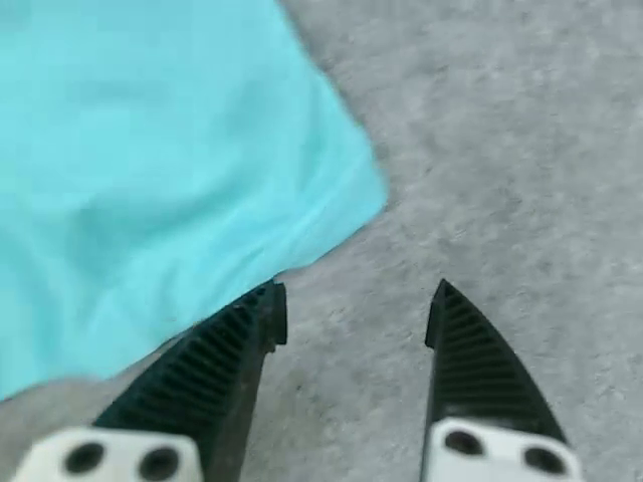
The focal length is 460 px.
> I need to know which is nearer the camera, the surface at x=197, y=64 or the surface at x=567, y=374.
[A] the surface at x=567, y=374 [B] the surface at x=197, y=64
[B] the surface at x=197, y=64
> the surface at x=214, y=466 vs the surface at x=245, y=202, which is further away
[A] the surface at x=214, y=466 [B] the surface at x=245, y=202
[B] the surface at x=245, y=202
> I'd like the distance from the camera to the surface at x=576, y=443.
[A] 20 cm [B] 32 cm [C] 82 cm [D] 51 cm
[B] 32 cm
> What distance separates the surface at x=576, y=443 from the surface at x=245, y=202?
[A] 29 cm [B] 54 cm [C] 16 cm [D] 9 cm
[A] 29 cm
